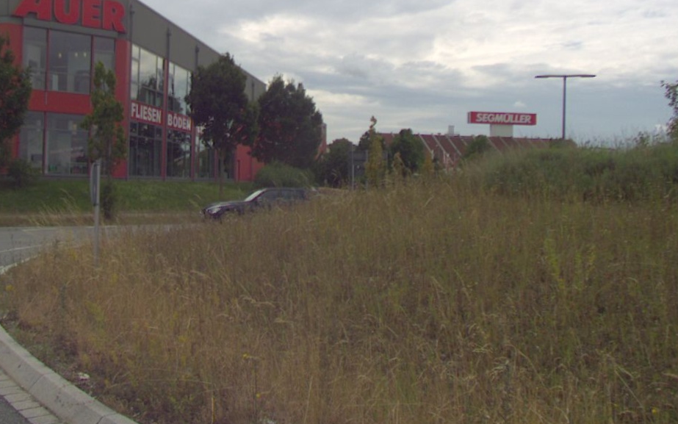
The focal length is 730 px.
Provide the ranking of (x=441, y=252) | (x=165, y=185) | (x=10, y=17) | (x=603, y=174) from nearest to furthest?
(x=441, y=252)
(x=603, y=174)
(x=10, y=17)
(x=165, y=185)

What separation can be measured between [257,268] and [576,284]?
327 centimetres

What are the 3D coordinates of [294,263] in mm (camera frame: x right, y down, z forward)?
(-498, 535, 8020)

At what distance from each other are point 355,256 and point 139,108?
127 ft

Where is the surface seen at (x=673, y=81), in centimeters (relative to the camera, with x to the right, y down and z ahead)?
(526, -208, 1298)

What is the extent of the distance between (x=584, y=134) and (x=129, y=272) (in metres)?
6.98

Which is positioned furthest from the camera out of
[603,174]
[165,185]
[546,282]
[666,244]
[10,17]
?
[165,185]

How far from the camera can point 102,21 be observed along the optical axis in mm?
39708

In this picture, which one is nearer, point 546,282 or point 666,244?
point 546,282

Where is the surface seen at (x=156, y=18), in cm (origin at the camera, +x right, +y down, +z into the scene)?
(-1171, -1221, 4574)

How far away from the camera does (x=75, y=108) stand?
127ft

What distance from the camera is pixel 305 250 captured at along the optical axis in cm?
851

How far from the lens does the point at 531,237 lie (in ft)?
24.2

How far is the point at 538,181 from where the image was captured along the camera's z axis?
10.8m

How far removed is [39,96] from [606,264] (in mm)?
36102

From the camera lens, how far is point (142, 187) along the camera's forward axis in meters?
38.7

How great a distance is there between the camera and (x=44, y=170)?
37.7m

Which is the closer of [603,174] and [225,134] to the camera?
[603,174]

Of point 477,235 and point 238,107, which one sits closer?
point 477,235

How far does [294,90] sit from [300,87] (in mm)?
1378

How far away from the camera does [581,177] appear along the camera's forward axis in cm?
1043

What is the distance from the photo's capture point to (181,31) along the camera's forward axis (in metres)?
50.7

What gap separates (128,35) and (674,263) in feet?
129
